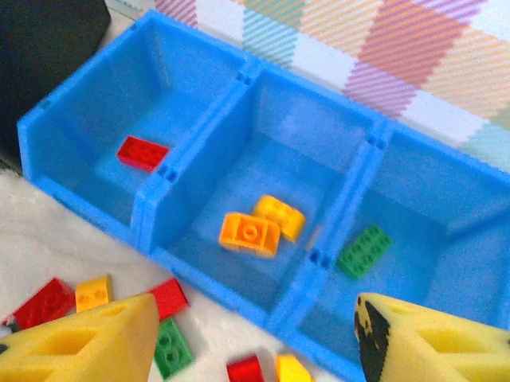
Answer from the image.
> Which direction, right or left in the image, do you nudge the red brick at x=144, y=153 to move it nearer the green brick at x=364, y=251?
right
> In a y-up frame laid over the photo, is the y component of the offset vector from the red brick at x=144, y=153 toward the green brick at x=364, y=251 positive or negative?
negative
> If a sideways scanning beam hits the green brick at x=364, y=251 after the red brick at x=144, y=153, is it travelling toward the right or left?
right
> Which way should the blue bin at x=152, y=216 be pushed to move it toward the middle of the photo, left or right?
right
